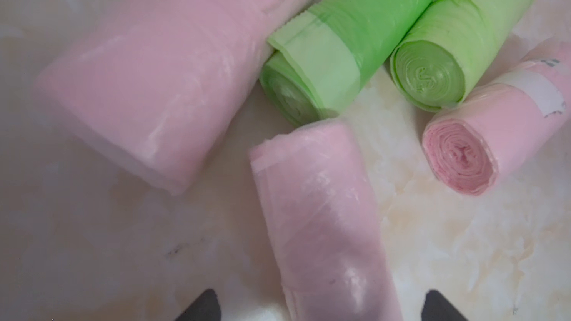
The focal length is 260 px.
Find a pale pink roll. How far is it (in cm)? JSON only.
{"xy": [481, 140], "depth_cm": 13.6}
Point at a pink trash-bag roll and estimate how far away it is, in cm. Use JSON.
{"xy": [147, 88], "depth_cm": 8.1}
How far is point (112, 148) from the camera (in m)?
0.077
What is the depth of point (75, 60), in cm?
7.4
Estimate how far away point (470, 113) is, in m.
0.140
